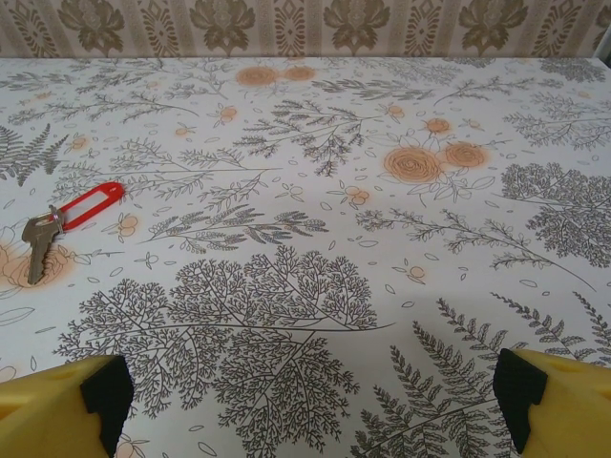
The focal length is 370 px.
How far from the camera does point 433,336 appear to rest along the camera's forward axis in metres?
0.18

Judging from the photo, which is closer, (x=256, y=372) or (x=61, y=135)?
(x=256, y=372)

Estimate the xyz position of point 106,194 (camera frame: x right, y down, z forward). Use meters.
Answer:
(-0.134, -0.023, 0.246)

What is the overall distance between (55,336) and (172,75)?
26.7cm

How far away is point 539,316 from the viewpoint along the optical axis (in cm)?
18.6

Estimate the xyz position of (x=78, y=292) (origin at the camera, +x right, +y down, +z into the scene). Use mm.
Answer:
(-123, 34, 199)

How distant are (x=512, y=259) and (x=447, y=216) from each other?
44 mm

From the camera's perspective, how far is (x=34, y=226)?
22.9 centimetres

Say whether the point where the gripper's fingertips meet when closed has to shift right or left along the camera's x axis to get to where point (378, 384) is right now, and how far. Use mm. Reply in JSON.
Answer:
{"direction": "right", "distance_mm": 30}

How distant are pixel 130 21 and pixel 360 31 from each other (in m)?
0.25

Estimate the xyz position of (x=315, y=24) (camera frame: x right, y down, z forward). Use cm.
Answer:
(0.8, -21.9, 39.7)

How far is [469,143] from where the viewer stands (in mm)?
281

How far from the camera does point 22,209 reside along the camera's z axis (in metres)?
0.24

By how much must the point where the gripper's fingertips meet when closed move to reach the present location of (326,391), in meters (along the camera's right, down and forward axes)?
(0.007, 0.036, 0.070)

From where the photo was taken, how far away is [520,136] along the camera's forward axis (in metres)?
0.29

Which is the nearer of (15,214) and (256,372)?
(256,372)

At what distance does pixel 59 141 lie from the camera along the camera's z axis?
11.40 inches

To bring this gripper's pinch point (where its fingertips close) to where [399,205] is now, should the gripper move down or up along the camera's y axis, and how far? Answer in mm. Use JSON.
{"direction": "up", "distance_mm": 50}

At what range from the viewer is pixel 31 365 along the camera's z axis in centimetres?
17.2

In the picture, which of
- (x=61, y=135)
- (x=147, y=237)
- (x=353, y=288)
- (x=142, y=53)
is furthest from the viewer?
(x=142, y=53)

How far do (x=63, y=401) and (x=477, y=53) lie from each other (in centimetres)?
47.7

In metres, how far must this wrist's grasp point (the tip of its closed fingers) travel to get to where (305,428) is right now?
0.08

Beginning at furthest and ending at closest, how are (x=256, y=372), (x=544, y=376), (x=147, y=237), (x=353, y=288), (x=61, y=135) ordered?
1. (x=61, y=135)
2. (x=147, y=237)
3. (x=353, y=288)
4. (x=256, y=372)
5. (x=544, y=376)

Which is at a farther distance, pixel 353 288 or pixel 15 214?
pixel 15 214

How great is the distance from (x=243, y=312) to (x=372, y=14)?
0.35m

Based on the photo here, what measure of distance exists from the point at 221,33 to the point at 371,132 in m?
0.23

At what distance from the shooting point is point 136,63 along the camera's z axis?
376 millimetres
